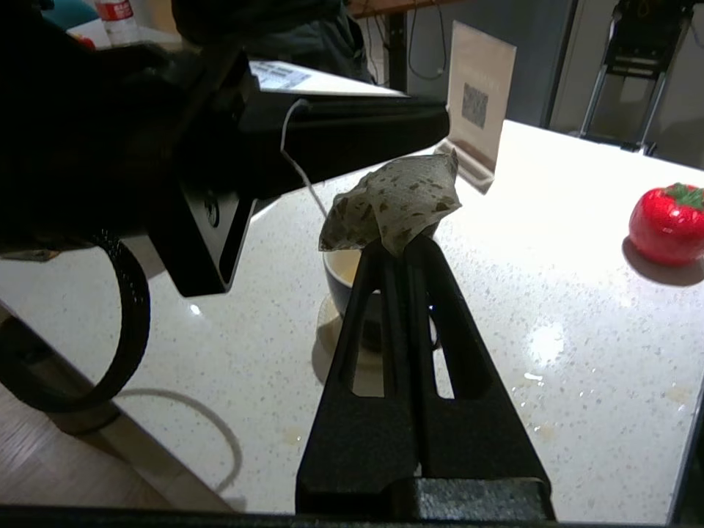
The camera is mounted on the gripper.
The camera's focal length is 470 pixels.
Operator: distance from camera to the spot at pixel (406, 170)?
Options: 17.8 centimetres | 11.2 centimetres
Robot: 11.2 centimetres
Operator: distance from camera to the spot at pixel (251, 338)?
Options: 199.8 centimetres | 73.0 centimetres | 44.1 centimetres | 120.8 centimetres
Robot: 44.1 centimetres
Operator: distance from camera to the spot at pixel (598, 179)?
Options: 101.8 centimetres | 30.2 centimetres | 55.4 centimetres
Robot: 55.4 centimetres
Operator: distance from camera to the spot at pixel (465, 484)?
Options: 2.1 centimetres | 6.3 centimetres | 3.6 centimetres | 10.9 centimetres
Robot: 6.3 centimetres
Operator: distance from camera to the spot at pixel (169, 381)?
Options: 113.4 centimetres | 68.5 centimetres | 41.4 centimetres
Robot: 41.4 centimetres
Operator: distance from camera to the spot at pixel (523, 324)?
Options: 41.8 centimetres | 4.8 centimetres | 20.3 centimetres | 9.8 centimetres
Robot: 41.8 centimetres
